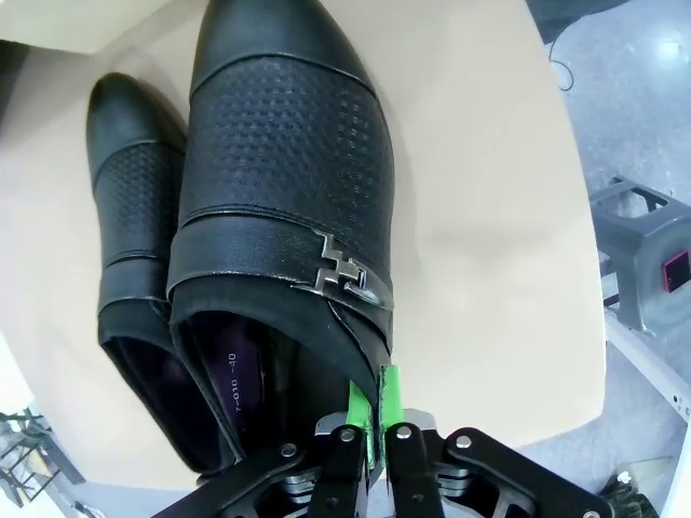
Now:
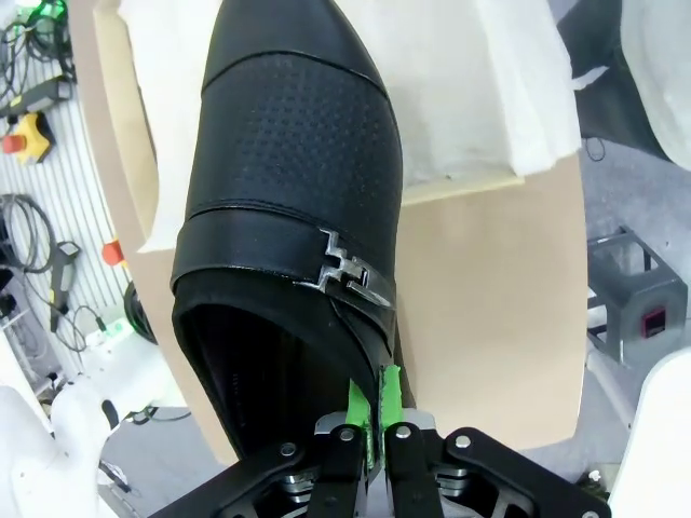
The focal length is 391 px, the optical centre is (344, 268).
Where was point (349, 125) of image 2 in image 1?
moved
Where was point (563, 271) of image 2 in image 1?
[507, 69]
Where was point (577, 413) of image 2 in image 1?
[604, 367]
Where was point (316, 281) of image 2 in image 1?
moved
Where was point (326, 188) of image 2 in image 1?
moved
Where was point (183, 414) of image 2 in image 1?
hidden
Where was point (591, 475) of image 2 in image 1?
[620, 478]
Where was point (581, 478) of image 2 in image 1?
[609, 482]
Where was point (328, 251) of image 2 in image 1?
moved
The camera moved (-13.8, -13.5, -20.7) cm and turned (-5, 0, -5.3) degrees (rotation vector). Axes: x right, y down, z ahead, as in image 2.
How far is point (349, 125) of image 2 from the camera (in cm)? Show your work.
Same point in image 1: it moved, so can't triangulate
Depth by eye ≈ 13.7 cm
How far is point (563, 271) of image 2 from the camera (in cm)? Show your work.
Same point in image 1: (507, 69)
Lens distortion: too large to triangulate
Depth by eye ≈ 40.2 cm
